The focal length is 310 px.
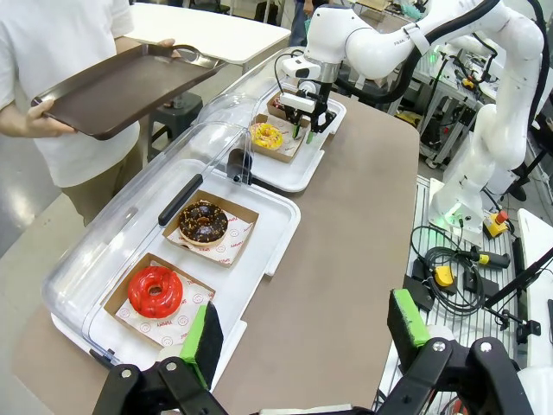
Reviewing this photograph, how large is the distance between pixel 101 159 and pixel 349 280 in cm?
70.9

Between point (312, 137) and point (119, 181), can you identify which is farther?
point (119, 181)

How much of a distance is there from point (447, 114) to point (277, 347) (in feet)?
9.814

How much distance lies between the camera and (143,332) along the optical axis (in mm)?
451

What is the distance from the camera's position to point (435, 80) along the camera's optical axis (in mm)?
1867

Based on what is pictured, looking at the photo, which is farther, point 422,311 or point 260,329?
point 422,311

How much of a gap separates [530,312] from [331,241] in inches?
27.45

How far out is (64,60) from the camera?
0.517m

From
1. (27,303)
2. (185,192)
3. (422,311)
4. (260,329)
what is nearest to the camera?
(185,192)

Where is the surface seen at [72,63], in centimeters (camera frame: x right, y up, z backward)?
(-45.2, 32.9, -53.9)

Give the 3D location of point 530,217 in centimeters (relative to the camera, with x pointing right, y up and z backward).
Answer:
(101.9, -2.4, -95.4)

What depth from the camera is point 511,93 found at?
57.6 centimetres

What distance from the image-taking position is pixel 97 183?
2.853 feet

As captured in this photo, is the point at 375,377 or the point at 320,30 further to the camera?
the point at 320,30

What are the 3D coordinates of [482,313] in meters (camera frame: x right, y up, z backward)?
(0.601, -0.296, -0.738)

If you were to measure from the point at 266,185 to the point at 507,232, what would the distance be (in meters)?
0.959

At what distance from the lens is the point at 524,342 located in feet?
2.216

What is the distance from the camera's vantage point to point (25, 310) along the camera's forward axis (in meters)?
1.152

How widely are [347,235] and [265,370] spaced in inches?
13.10

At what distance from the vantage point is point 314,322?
1.723 ft

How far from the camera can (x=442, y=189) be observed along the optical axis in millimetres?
959

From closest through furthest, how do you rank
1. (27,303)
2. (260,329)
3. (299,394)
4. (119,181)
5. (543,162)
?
(299,394) → (260,329) → (119,181) → (27,303) → (543,162)

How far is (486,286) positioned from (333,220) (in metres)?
0.571
